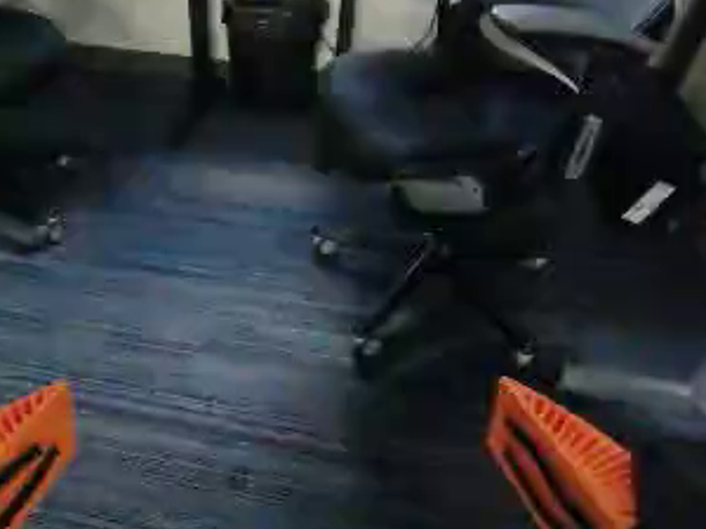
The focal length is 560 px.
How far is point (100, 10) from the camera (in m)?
2.393
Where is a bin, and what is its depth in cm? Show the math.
Location: (274, 41)
Endpoints: (226, 46), (315, 52)
Span in the image = sqrt((315 - 226)**2 + (52 - 46)**2) = 89 px
True span ~ 33.7 cm
Depth = focal length * true span / span in the image = 560 * 33.7 / 89 = 212.0 cm
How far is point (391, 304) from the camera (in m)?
1.336
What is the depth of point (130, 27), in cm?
241.4
